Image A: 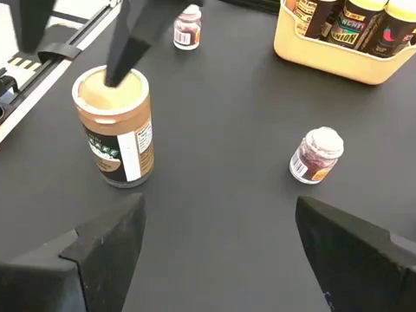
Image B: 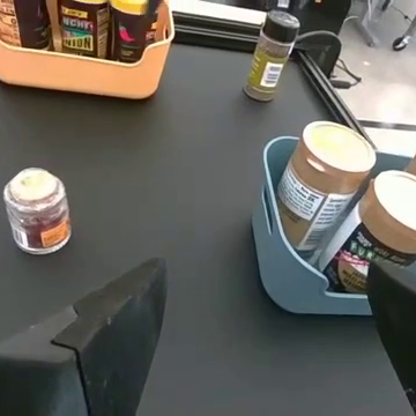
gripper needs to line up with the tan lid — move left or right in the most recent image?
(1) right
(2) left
1
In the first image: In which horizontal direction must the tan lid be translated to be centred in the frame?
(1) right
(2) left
1
